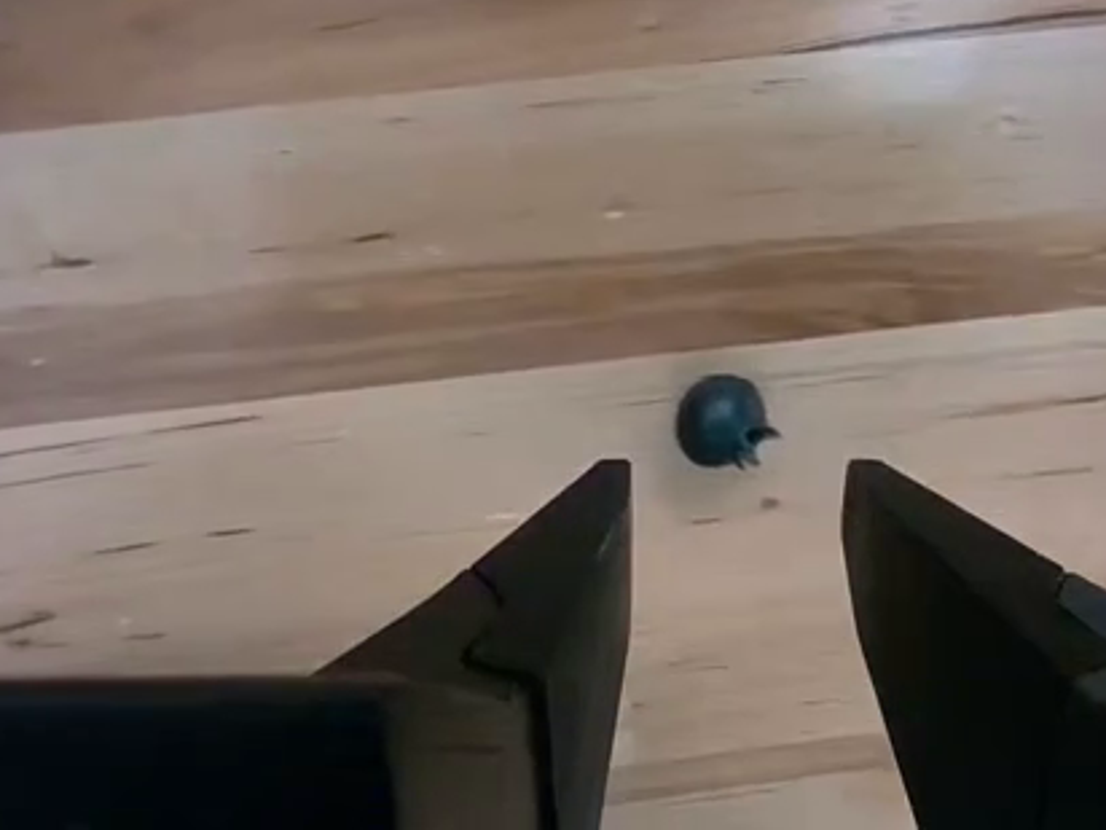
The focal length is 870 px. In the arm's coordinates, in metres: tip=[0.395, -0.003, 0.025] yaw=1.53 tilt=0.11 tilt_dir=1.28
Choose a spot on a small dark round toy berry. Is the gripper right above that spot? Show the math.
Small dark round toy berry: pixel (726, 423)
Spot straight below the gripper: (721, 411)
Gap right in the picture: about 0.000 m
Gap up in the picture: about -0.002 m
Picture right, in the arm's axes = (cos(yaw), sin(yaw)) = (cos(1.53), sin(1.53)) = (0.041, 0.999)
Picture up, in the arm's axes = (-sin(yaw), cos(yaw)) = (-0.999, 0.041)
Move = gap right * picture right + gap up * picture up = 0.000 * (0.041, 0.999) + (-0.002) * (-0.999, 0.041) = (0.002, 0.000) m
New position = tip + move = (0.395, -0.003) + (0.002, 0.000) = (0.397, -0.003) m
Length of the move = sqrt(0.002^2 + 0.000^2) = 0.002 m
Lined up (within 0.02 m)? 0.002 < 0.02, so yes
